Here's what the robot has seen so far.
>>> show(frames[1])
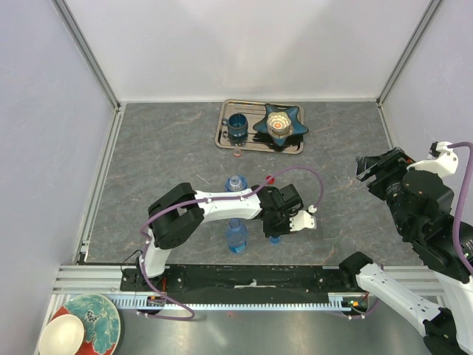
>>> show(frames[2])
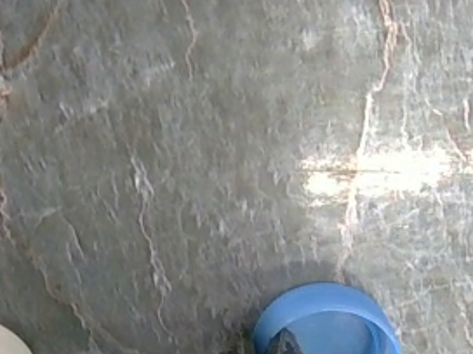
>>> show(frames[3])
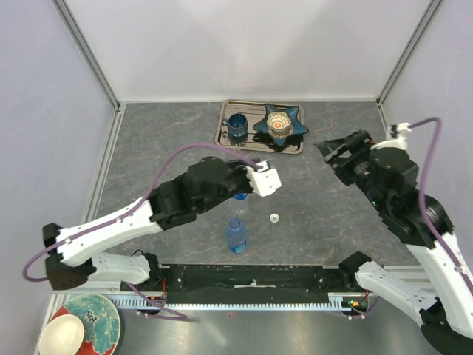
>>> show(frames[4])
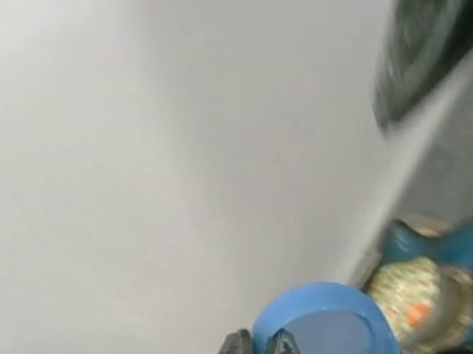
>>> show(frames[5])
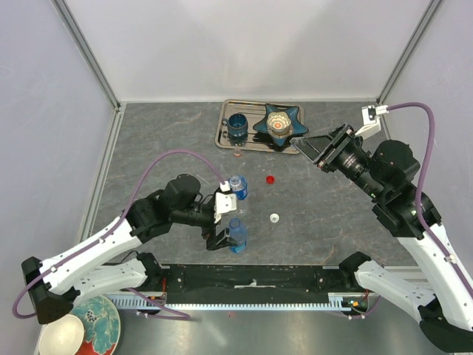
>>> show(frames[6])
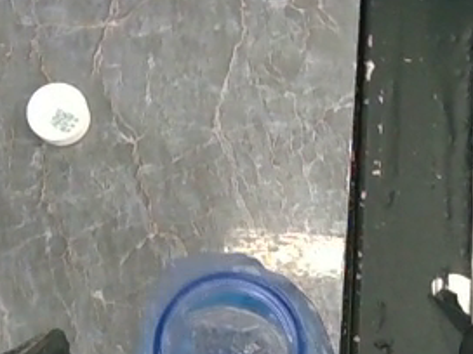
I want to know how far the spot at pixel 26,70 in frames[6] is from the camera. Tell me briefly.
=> Estimated at 15.0 inches.
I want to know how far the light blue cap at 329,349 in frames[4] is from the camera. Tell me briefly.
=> Approximately 5.8 inches.
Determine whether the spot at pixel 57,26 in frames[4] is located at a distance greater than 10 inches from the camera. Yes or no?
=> yes
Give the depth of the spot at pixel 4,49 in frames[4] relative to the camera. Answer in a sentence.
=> It's 26.2 inches away.
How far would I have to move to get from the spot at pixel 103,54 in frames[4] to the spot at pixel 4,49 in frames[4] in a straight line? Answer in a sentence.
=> They're about 3.7 inches apart.
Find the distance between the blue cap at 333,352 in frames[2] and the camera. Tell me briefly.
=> About 5.8 inches from the camera.
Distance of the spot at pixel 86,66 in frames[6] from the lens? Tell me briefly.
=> 15.0 inches, roughly.
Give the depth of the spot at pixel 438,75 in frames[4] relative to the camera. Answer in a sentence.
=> I'd say 7.3 inches.
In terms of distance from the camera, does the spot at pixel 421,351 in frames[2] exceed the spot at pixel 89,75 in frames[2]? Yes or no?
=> yes
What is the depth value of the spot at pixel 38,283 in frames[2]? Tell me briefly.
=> Roughly 5.5 inches from the viewpoint.
